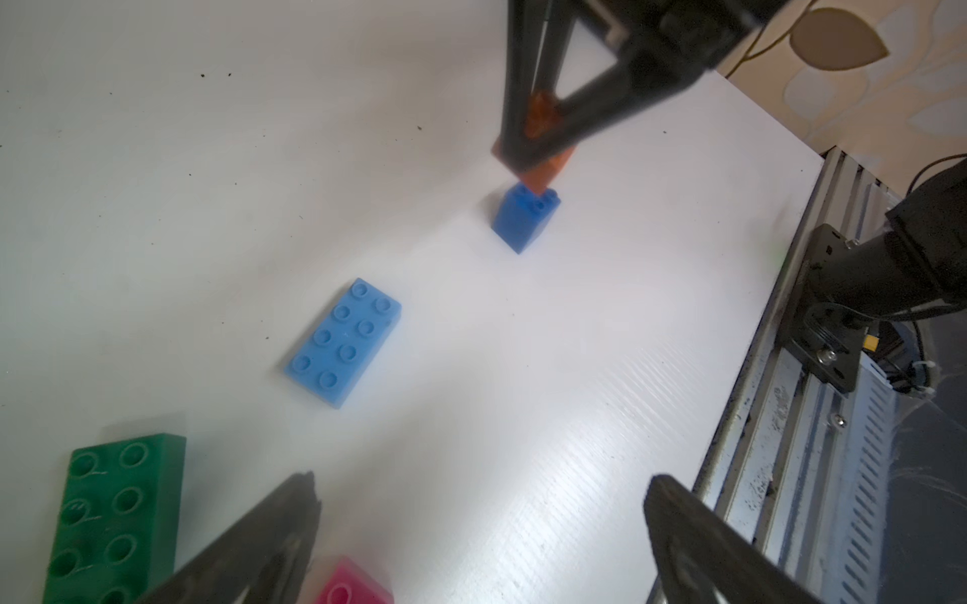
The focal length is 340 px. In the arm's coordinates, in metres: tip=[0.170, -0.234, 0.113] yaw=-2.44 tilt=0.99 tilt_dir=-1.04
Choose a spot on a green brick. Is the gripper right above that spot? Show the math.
Green brick: at (112, 554)
Going straight down, the gripper lands at: (433, 492)
Error right in the image ≈ -0.125 m
Error up in the image ≈ -0.021 m
Image right, in the arm's axes = (cos(yaw), sin(yaw)) = (cos(-2.44), sin(-2.44)) = (-0.764, -0.645)
Image up, in the arm's axes = (-sin(yaw), cos(yaw)) = (0.645, -0.764)
Move = error right · image right + error up · image up = -0.125 · (-0.764, -0.645) + (-0.021) · (0.645, -0.764) = (0.082, 0.097) m
New position = tip + move = (0.170, -0.234) + (0.082, 0.097) = (0.252, -0.137) m
Length of the move = √(0.082² + 0.097²) = 0.127 m
Lined up (within 0.02 m)? 0.127 ≥ 0.02, so no
